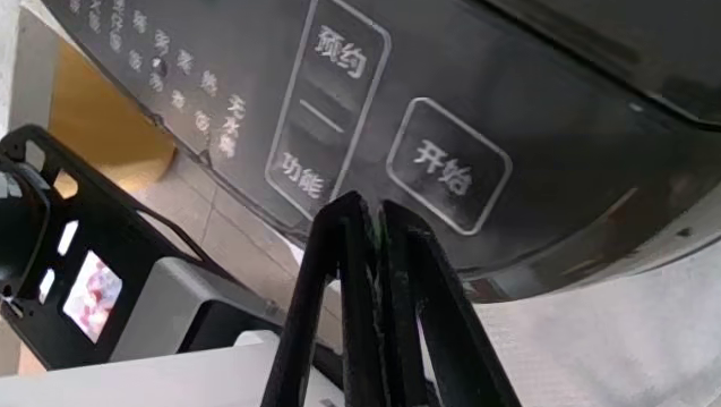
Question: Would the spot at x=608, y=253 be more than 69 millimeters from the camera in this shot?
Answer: Yes.

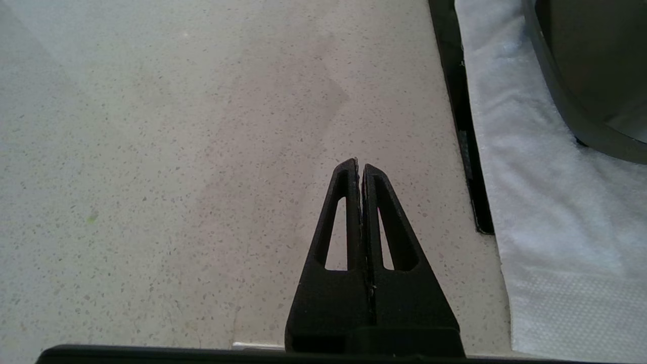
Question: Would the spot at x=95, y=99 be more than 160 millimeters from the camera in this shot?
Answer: Yes.

